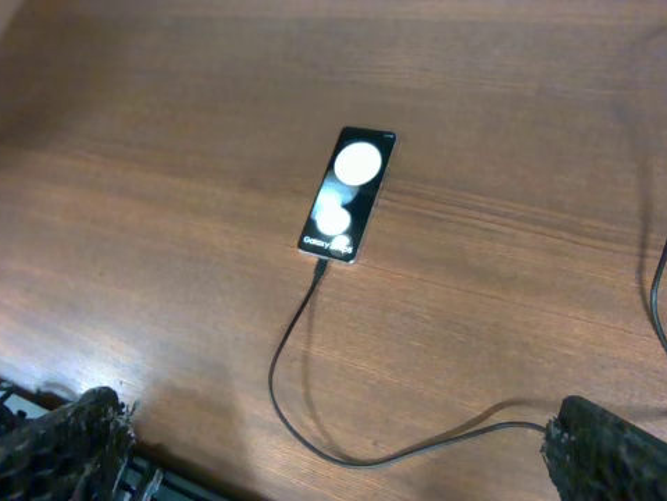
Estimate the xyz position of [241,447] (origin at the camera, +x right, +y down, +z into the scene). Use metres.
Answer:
(-0.093, 0.197, 0.453)

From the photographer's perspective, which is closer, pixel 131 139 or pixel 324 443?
pixel 324 443

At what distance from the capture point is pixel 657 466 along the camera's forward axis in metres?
0.065

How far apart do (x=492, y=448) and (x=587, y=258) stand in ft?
0.646

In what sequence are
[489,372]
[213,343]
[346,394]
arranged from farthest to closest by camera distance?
[213,343], [346,394], [489,372]

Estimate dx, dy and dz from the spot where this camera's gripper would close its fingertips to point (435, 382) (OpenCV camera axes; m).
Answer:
(0.094, 0.089, 0.327)

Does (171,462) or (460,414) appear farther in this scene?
(171,462)

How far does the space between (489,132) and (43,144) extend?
0.667 m

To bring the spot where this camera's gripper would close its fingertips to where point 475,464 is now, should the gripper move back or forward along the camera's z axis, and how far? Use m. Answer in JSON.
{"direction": "forward", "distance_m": 0.294}

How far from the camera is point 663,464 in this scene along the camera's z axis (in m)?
0.064

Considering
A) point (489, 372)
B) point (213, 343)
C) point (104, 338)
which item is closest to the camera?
point (489, 372)

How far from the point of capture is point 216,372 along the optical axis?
1.609ft

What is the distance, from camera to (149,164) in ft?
2.068

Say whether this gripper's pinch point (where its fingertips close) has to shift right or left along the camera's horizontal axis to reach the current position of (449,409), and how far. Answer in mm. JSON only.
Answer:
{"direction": "right", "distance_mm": 105}

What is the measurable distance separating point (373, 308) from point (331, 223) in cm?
10.8

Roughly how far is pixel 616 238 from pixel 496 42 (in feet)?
0.908

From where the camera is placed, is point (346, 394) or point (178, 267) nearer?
point (346, 394)

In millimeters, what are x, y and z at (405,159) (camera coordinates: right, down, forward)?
(82, -104, 516)

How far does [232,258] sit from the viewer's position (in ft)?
1.758

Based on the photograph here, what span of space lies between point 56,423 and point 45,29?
0.997 meters

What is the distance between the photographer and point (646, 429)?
362 mm

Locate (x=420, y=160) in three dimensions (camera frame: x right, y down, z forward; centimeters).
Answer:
(9.9, -10.2, 51.0)

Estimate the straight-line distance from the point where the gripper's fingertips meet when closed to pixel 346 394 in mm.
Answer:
363

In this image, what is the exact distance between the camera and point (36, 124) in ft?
2.412

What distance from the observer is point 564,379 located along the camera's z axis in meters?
0.392

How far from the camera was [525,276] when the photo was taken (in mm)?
432

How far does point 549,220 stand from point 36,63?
87.6cm
